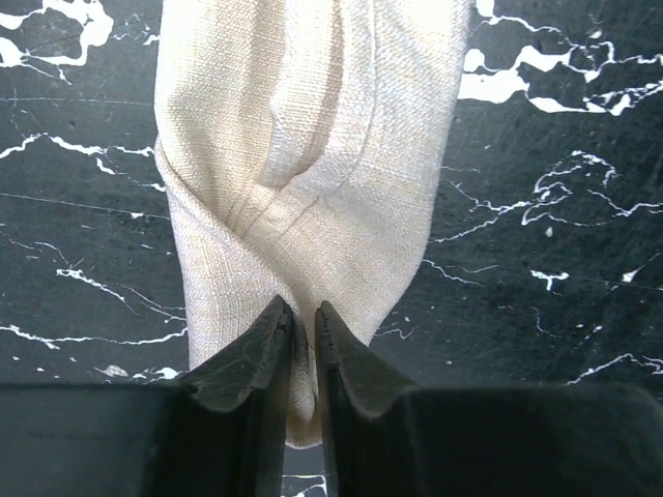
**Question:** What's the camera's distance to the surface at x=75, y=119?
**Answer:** Its depth is about 15.1 centimeters.

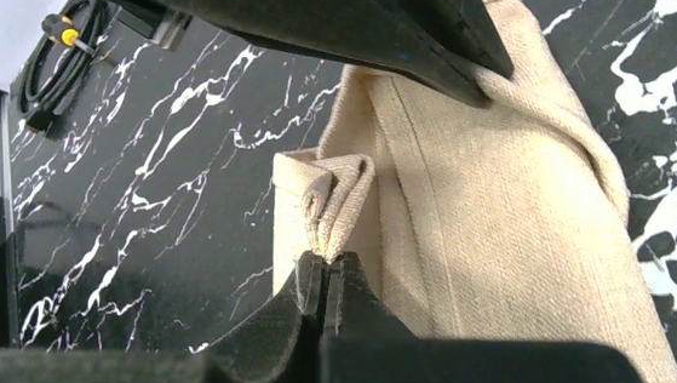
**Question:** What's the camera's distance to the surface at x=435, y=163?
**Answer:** Its depth is about 16.2 centimeters.

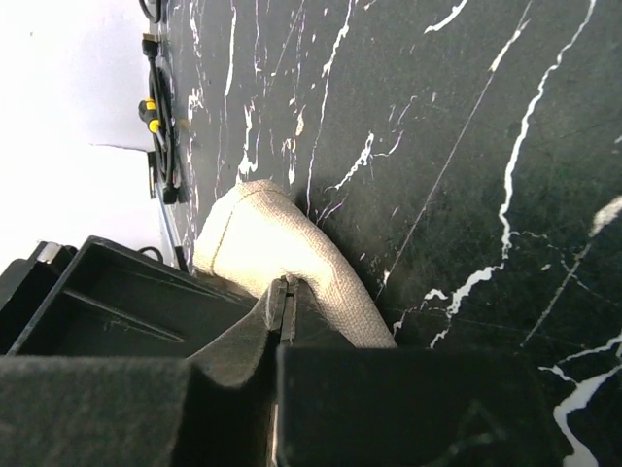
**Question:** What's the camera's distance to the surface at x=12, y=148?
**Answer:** Its depth is about 55.6 centimeters.

